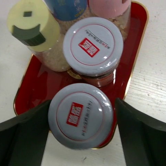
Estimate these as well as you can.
In the gripper's forward direction, the gap from the tips to the red tray near (x=129, y=58) measures 9.4 cm.
With the gripper as reference, the red tray near (x=129, y=58) sits to the right.
